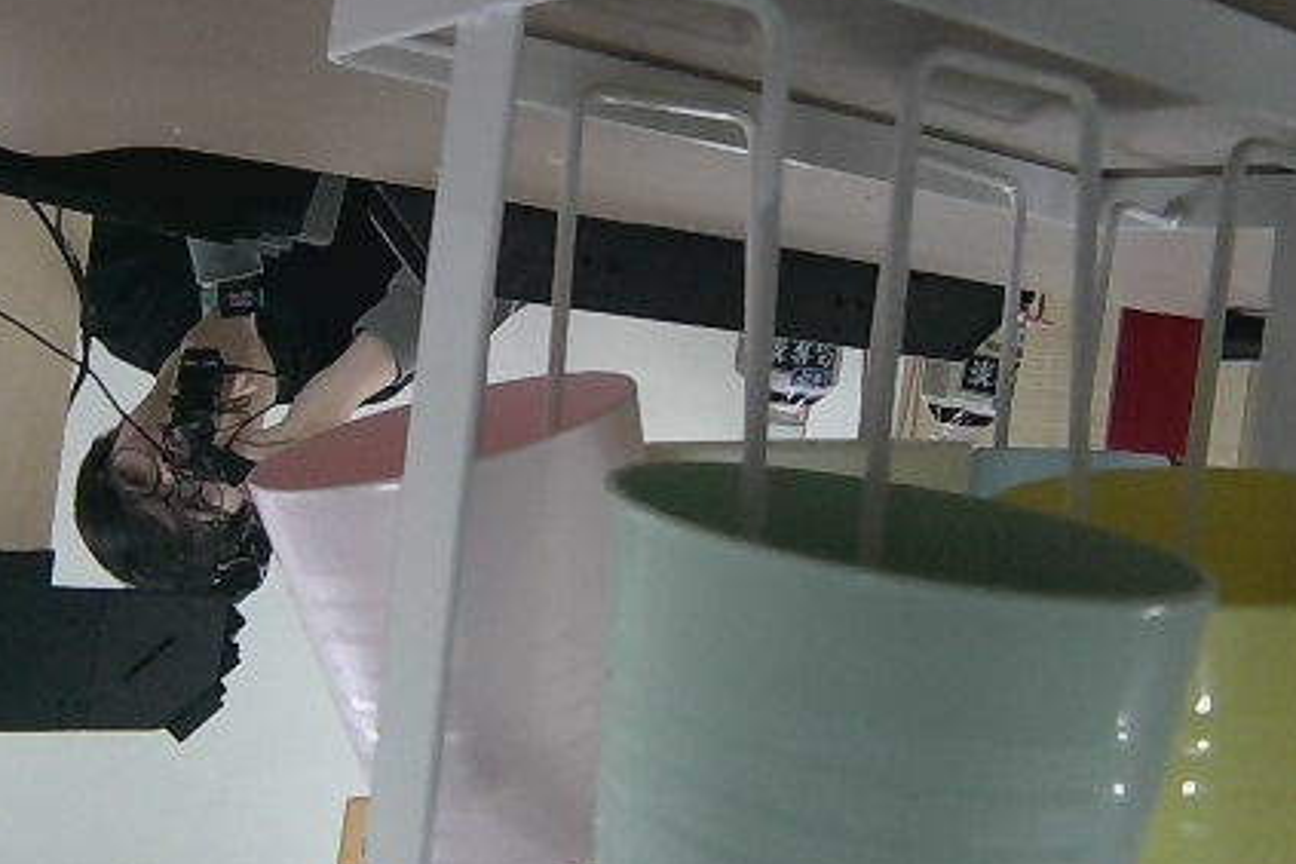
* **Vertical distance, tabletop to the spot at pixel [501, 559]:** 9.9 cm
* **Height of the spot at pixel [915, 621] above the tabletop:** 8.5 cm
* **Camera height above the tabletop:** 6.1 cm
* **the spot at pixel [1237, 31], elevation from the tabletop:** 0.0 cm
